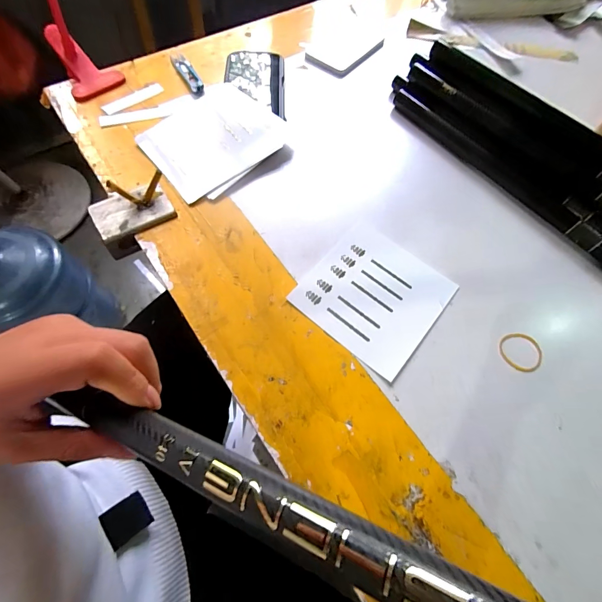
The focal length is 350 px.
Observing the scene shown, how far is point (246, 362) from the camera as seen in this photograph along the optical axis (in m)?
0.320

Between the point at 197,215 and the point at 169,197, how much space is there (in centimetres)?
4.4

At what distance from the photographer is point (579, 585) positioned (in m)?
0.256

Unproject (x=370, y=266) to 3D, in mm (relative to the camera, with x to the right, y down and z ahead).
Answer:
(75, -37, 373)

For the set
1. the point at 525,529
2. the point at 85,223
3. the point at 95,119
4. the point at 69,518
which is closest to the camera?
the point at 69,518

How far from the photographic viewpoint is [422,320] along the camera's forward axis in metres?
0.346

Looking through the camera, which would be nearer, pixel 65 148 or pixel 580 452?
pixel 580 452

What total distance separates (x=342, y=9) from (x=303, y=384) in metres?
0.630

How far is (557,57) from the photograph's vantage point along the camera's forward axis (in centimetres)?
54.8

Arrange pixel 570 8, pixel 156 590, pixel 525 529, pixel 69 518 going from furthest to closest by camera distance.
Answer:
pixel 570 8 → pixel 156 590 → pixel 525 529 → pixel 69 518

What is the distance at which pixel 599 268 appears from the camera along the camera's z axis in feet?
1.224

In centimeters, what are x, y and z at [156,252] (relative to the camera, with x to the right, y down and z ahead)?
(-15.3, -5.1, 36.5)

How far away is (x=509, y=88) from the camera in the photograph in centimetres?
41.1

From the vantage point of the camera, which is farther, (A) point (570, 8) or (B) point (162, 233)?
(A) point (570, 8)

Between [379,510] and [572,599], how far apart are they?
148 millimetres

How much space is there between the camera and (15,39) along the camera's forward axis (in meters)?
1.072

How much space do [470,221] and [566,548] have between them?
31.3 centimetres

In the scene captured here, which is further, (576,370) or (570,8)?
(570,8)

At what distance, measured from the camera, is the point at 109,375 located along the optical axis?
161 millimetres

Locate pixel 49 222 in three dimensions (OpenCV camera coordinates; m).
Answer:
(-0.854, -0.268, 1.174)

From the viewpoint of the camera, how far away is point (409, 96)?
1.531ft

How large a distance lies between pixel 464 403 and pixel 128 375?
28.4 centimetres

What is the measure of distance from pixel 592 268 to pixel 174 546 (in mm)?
528
